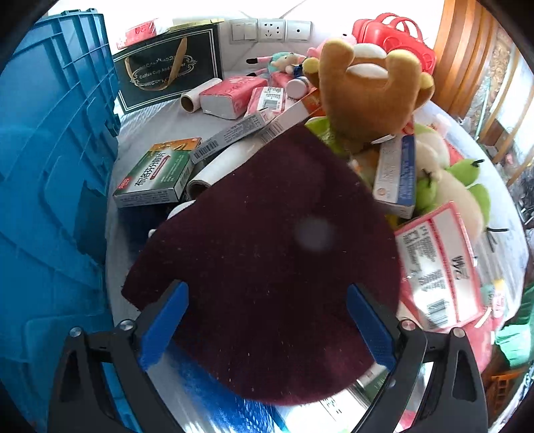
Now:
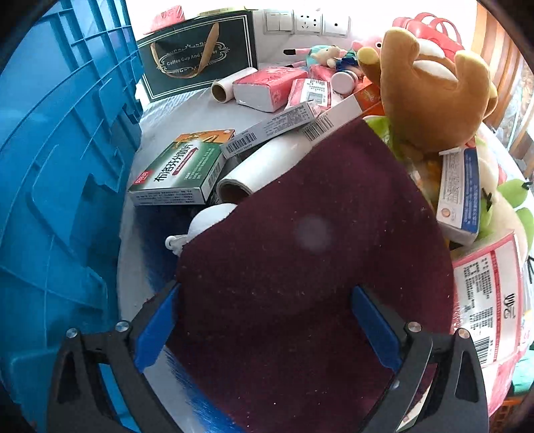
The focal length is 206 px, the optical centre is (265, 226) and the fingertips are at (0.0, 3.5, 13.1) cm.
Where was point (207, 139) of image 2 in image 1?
[178, 147]
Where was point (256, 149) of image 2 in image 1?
[218, 153]
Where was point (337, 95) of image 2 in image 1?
[291, 100]
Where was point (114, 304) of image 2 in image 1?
[104, 288]
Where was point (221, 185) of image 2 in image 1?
[190, 185]
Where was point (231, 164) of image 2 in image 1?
[198, 168]
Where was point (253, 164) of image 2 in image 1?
[215, 166]
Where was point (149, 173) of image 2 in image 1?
[129, 179]
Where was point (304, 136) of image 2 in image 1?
[259, 140]
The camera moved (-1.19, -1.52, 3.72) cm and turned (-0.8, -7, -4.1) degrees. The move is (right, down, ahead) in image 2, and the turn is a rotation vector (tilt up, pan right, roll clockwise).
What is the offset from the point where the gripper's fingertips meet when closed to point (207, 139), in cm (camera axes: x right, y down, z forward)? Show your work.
Match in image 1: (178, 147)
Lens distortion: too large to triangulate
Depth ≈ 23.1 cm
Right of the camera ≈ -7.2 cm
Down from the camera ≈ -10.9 cm
From the fingertips = (right, down, depth) − fingertips = (-7.2, -10.9, 23.1) − (0.0, 3.5, 13.1) = (-7.2, -14.4, 10.0) cm
Between the fingers? no
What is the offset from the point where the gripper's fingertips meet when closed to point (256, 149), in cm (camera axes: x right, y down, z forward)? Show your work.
Match in image 1: (218, 153)
Lens distortion: small
Corrected for the turn = (218, 153) rotated by (0.8, 7, 4.1) degrees = (249, 149)
Shift in x = 249 − 256 = -7 px, too small to triangulate
Depth ≈ 19.5 cm
Right of the camera ≈ -0.9 cm
Down from the camera ≈ -7.8 cm
From the fingertips = (right, down, depth) − fingertips = (-0.9, -7.8, 19.5) − (0.0, 3.5, 13.1) = (-0.9, -11.3, 6.4) cm
Between the fingers? no
